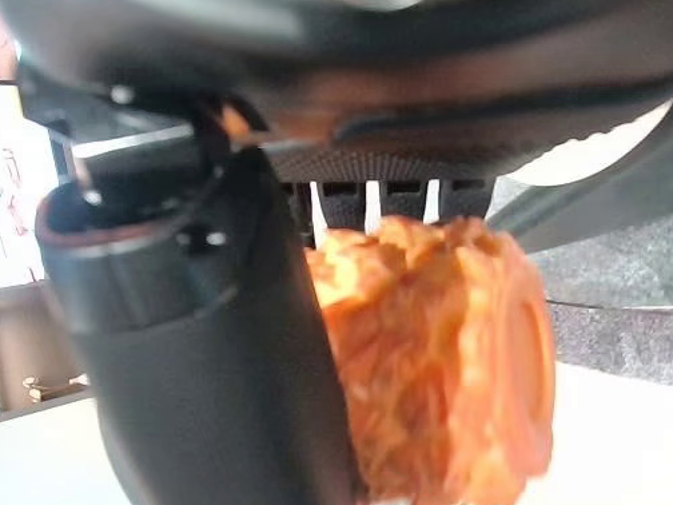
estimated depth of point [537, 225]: 0.35 m.
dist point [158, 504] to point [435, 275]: 0.08 m.
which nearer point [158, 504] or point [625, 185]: Point [158, 504].
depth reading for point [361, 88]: 0.05 m.
